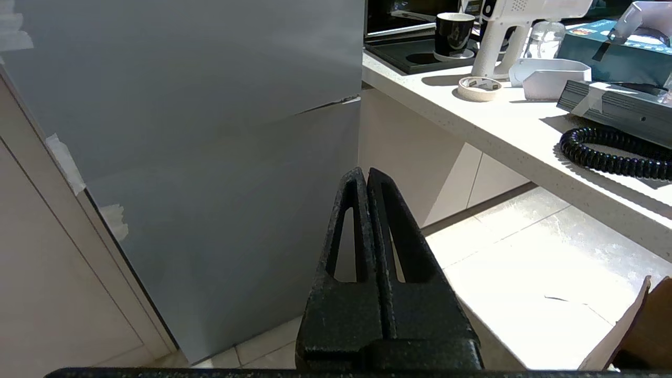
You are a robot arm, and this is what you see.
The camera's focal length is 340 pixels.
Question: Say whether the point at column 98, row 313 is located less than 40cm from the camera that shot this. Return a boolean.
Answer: False

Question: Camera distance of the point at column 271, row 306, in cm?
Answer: 103.4cm

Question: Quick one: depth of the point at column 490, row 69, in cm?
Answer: 70.8cm

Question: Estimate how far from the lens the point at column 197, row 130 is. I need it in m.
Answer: 0.636m

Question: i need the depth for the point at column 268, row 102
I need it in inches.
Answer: 26.6in

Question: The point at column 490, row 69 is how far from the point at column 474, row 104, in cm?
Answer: 13.9cm

